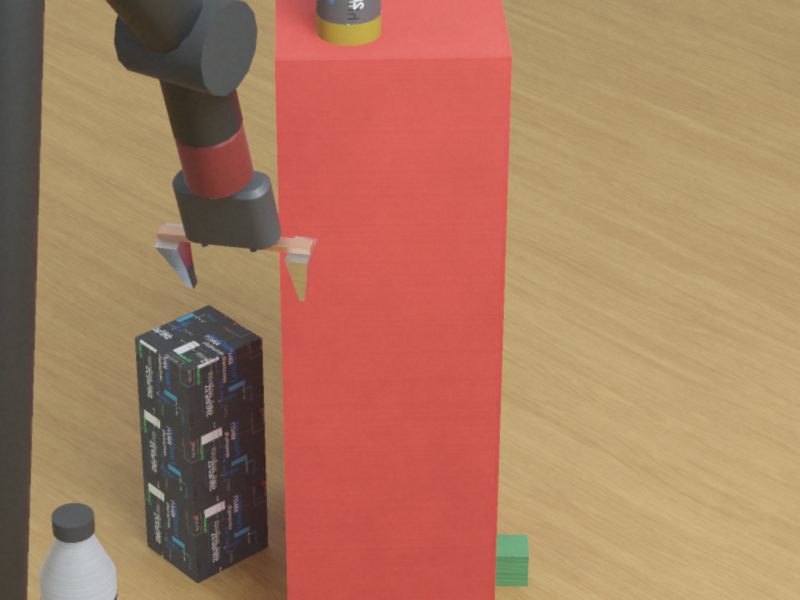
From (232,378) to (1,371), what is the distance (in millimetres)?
485

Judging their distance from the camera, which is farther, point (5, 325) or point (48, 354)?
point (48, 354)

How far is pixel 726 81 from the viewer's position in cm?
269.6

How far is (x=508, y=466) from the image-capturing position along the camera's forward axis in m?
2.065

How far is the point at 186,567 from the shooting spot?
1.929 metres

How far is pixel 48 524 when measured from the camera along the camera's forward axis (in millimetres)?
1992

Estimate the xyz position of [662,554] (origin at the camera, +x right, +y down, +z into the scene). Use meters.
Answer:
(0.211, 0.205, 1.962)

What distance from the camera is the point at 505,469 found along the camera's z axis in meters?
2.061

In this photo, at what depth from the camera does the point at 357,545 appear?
1.792m

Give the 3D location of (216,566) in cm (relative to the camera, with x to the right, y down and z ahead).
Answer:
(-14.5, 21.1, 193.2)

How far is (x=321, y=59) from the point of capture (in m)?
1.588

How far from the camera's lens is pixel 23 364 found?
139.1 cm

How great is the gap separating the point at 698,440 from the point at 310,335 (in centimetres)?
52.3

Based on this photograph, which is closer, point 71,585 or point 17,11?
point 17,11

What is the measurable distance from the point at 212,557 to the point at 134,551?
75 millimetres

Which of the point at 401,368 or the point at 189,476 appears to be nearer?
the point at 401,368

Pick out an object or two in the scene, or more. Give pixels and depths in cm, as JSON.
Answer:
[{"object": "box", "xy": [203, 441], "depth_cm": 186.4}, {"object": "bottle", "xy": [76, 559], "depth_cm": 172.0}]

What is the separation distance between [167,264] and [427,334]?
697 millimetres
